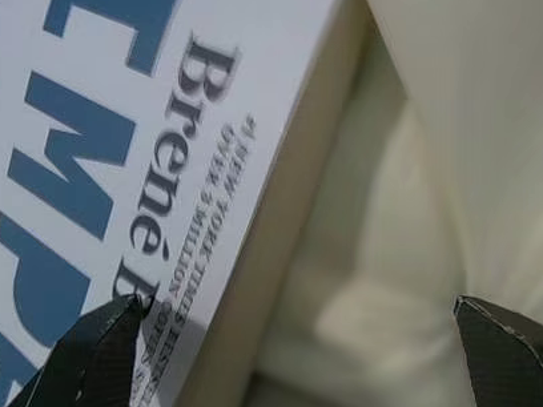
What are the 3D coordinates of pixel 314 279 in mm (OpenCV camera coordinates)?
(10, 17, 120)

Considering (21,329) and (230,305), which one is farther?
(21,329)

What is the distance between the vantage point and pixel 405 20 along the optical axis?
0.10 m

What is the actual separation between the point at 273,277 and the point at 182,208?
0.95 inches

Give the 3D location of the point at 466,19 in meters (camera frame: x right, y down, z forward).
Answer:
(0.032, -0.030, 0.092)

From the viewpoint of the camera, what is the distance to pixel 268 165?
10.0 cm

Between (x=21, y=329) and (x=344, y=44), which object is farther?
(x=21, y=329)

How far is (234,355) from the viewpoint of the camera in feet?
0.38

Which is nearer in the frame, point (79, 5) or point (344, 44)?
point (344, 44)

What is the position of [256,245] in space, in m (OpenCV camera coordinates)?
(-0.003, 0.008, 0.102)

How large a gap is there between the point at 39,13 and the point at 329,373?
4.23 inches

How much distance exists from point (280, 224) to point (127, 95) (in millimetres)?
43

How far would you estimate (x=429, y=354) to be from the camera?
0.367ft

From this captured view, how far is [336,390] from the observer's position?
120 millimetres

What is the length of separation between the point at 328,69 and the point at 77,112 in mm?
59

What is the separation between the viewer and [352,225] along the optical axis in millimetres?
119

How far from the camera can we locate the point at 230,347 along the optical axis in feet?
0.37

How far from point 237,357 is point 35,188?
6.4cm

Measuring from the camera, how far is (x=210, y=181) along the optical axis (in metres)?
0.11

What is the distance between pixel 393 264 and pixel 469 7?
5.2 cm

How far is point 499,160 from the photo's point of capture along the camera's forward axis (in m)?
0.10
